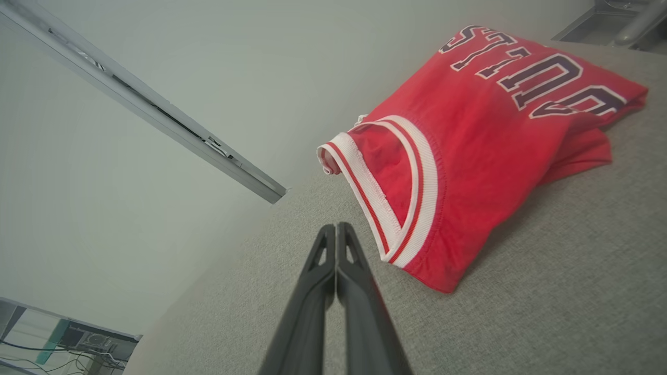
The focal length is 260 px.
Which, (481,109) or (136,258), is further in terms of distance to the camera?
(136,258)

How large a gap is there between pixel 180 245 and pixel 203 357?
0.631 m

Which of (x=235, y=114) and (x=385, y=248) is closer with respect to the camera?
(x=385, y=248)

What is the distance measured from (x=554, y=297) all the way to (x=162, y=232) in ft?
3.224

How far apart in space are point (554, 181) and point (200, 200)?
2.737 feet

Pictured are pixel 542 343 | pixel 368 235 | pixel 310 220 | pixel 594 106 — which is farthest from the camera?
pixel 310 220

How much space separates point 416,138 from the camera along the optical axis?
0.193 m

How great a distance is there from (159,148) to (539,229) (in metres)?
0.808

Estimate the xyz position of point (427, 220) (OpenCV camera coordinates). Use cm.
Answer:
(6.6, 0.9, 18.2)

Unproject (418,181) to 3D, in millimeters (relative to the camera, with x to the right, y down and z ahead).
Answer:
(60, -18, 185)

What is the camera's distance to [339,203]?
0.335m

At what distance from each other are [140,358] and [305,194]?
57.6 cm

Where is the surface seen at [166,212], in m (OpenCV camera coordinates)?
(-0.525, 0.018, 0.799)

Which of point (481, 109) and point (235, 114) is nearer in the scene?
point (481, 109)

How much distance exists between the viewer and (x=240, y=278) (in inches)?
16.09

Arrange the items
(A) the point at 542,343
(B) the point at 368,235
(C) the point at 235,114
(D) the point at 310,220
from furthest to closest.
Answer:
(C) the point at 235,114
(D) the point at 310,220
(B) the point at 368,235
(A) the point at 542,343

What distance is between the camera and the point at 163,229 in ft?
2.744

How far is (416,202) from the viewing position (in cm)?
18.6

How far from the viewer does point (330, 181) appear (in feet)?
1.277

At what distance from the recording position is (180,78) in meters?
0.598

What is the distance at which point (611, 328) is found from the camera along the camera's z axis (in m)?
0.125

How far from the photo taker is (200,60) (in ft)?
1.904

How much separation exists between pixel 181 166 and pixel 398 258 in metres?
0.727
